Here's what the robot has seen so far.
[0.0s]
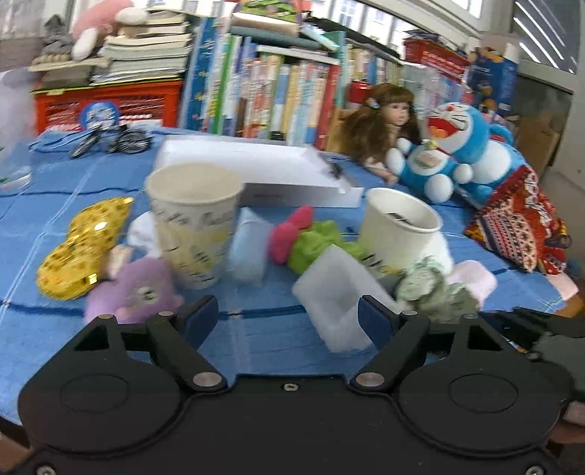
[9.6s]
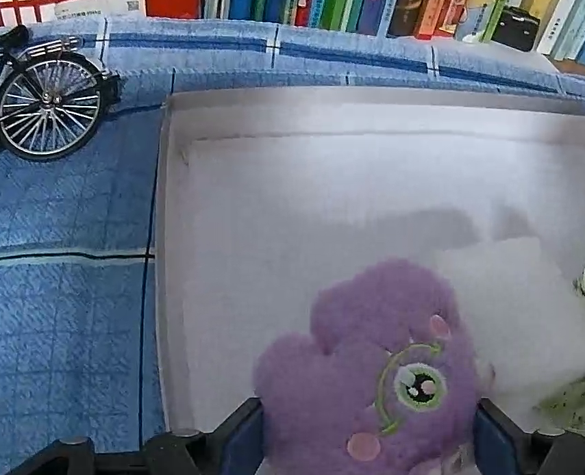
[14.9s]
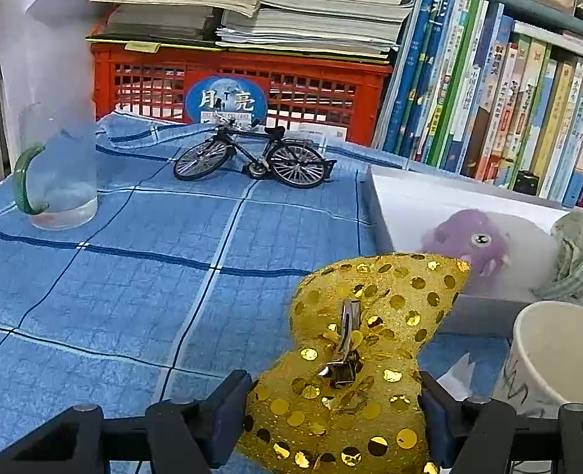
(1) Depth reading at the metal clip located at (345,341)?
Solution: Approx. 13.9 centimetres.
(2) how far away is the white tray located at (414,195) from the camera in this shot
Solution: Approx. 46.7 centimetres.
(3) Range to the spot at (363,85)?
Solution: Approx. 50.0 centimetres.
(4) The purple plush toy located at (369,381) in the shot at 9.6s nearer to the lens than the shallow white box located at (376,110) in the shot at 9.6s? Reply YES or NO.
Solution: YES.
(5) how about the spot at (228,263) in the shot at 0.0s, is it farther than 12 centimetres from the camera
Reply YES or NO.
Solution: YES.
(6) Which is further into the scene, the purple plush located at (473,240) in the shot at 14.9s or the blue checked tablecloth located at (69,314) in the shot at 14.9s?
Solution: The purple plush.
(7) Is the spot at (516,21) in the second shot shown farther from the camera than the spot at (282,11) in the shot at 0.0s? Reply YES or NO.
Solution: NO.
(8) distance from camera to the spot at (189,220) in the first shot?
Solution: Approx. 18.0 centimetres.
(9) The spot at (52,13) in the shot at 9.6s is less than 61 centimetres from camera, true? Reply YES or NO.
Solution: YES.
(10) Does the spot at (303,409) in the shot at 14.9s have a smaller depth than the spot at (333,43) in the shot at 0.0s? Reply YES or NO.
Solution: YES.
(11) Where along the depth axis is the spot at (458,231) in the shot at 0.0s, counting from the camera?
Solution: Approx. 44.9 centimetres.
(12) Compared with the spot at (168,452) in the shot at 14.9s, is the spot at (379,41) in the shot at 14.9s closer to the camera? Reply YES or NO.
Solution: NO.
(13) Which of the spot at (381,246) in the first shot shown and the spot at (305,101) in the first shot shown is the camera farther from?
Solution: The spot at (305,101) in the first shot shown.
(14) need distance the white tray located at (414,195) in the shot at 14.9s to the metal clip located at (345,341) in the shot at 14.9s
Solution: Approx. 35.6 centimetres.
